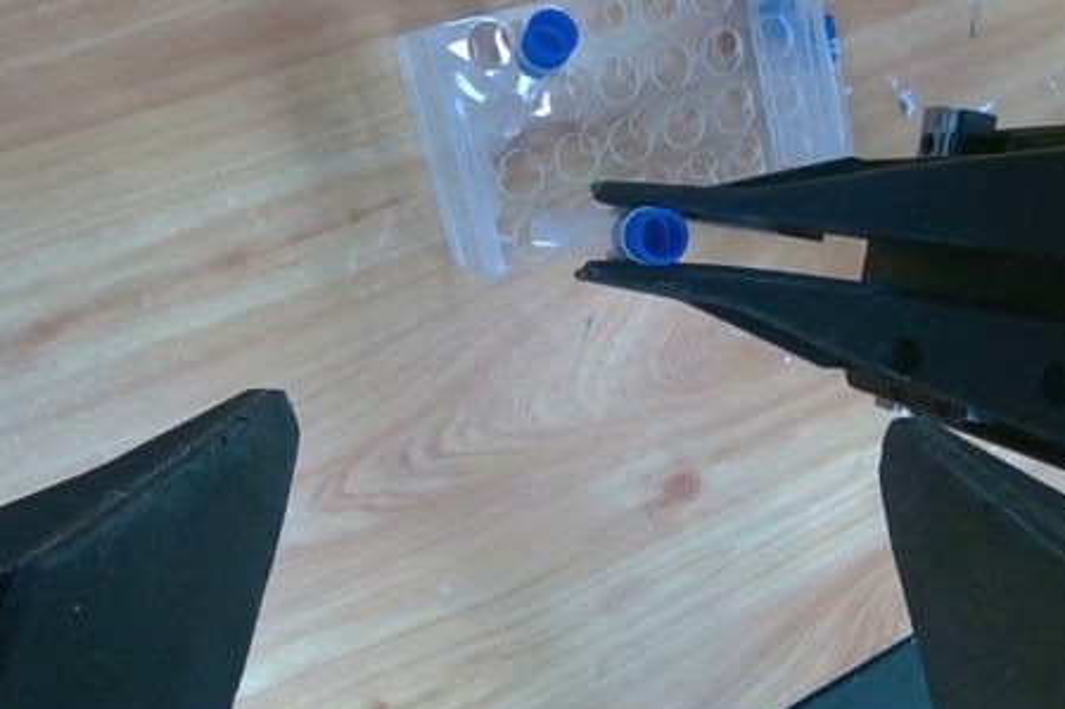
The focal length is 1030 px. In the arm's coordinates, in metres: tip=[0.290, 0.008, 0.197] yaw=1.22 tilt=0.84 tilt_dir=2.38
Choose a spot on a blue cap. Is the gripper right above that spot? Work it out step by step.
Blue cap: pixel (648, 226)
Going straight down, the gripper lands at: (349, 286)
Offset right in the image ≈ 0.049 m
Offset up in the image ≈ 0.024 m
Image right, in the arm's axes = (cos(yaw), sin(yaw)) = (cos(1.22), sin(1.22)) = (0.344, 0.939)
Image up, in the arm's axes = (-sin(yaw), cos(yaw)) = (-0.939, 0.344)
Move = offset right × image right + offset up × image up = 0.049 × (0.344, 0.939) + 0.024 × (-0.939, 0.344) = (-0.006, 0.054) m
Goal = tip + move = (0.290, 0.008) + (-0.006, 0.054) = (0.284, 0.062) m
Length of the move = √((-0.006)² + 0.054²) = 0.054 m
Lined up (within 0.02 m)? 0.054 ≥ 0.02, so no
